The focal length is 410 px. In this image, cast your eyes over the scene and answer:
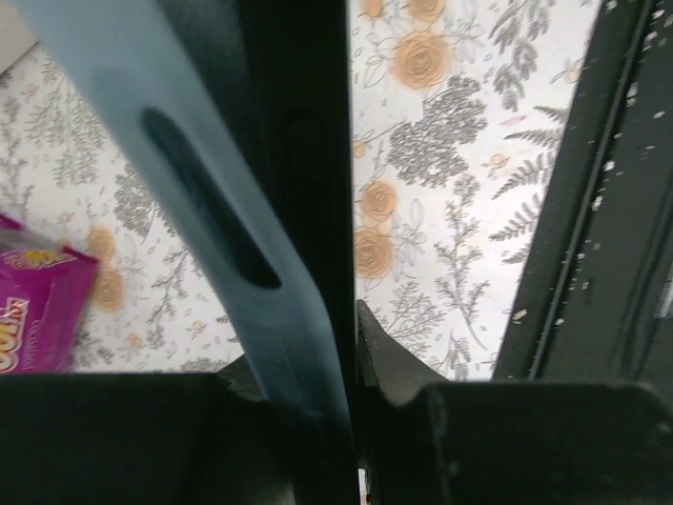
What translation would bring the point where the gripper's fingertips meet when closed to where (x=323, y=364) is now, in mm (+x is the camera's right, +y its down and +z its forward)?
(0, -2, -85)

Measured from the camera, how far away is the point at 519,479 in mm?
29

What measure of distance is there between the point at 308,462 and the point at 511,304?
0.849 feet

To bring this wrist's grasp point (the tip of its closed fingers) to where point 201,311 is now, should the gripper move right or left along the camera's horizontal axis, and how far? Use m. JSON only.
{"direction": "left", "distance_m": 0.115}

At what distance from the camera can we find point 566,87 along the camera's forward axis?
28.0 centimetres

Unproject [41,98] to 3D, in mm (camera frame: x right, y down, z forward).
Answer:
(-263, -140, 360)

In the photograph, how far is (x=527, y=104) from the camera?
28.5 centimetres

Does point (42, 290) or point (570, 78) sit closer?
point (570, 78)

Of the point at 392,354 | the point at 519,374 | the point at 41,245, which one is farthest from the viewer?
the point at 41,245

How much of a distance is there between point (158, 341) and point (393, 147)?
26.0cm

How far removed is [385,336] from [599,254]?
24.9 centimetres

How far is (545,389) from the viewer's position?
3.4 centimetres

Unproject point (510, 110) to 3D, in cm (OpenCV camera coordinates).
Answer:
(12.2, -10.3, 28.8)

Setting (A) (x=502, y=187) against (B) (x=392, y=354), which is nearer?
(B) (x=392, y=354)

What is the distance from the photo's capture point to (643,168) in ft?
0.901

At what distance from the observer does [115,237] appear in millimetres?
359

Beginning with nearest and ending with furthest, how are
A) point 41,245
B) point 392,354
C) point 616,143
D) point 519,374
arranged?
point 392,354
point 616,143
point 519,374
point 41,245

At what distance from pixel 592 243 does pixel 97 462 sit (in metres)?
0.324

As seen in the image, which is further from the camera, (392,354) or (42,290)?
(42,290)

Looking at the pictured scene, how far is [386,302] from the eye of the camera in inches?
12.52

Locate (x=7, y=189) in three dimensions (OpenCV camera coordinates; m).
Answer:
(-0.306, -0.062, 0.376)

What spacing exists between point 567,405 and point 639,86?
1.067 feet

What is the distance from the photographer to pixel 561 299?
29.5cm

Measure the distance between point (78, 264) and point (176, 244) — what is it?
0.082m

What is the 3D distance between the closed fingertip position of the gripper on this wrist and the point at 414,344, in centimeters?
18.5

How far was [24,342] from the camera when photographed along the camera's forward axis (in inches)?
12.28

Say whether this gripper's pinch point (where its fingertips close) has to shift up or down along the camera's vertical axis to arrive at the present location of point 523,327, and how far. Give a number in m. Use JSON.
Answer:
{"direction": "down", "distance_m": 0.034}
